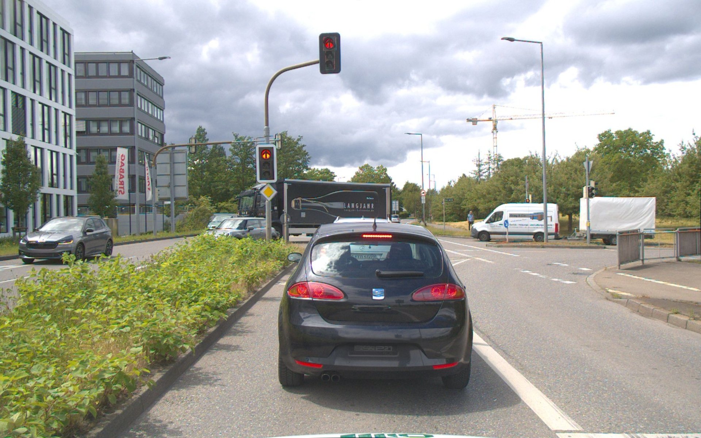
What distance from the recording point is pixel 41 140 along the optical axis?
1879 inches

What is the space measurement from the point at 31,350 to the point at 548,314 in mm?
7430

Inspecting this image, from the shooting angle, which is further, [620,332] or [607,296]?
[607,296]

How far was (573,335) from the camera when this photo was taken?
784cm

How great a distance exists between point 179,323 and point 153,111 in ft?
261

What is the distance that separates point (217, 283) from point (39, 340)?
4356 millimetres

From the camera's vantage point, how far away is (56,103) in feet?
168

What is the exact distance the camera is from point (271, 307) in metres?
9.91

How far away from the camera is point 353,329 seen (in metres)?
4.68

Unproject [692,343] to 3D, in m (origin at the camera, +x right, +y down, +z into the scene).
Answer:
(4.22, 1.53, 7.40)

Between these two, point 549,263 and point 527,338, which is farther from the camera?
point 549,263

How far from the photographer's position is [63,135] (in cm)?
5154

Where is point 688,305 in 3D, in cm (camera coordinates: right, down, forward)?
(533, 138, 947)

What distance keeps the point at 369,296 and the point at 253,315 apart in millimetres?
4701

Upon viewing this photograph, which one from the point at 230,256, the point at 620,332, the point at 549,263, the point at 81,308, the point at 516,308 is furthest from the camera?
the point at 549,263

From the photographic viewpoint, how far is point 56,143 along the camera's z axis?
50.2 meters

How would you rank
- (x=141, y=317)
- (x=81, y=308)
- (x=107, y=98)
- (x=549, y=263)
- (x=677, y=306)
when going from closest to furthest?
1. (x=141, y=317)
2. (x=81, y=308)
3. (x=677, y=306)
4. (x=549, y=263)
5. (x=107, y=98)

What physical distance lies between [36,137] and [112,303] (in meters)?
47.1

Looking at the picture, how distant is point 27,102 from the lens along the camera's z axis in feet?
150

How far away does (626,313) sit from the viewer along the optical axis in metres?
9.69

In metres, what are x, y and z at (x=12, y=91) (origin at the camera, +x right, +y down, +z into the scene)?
(-25.30, -8.69, 43.40)

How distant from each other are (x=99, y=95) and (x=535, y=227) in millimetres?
56412
